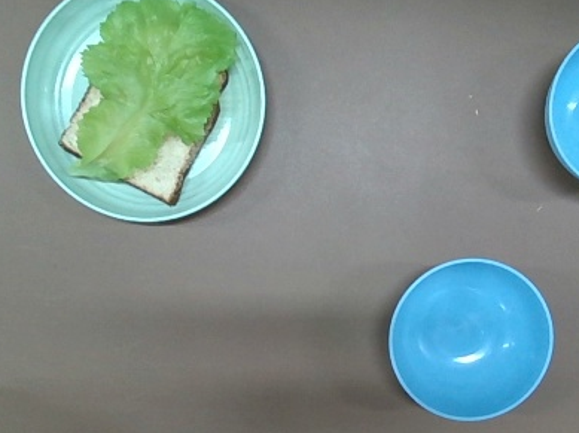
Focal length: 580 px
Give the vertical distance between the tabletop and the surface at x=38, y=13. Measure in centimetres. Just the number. 0.0
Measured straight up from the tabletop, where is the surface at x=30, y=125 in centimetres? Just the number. 2.2
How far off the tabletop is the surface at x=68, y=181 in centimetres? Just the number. 1.8
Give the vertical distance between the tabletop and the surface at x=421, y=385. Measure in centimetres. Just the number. 3.3
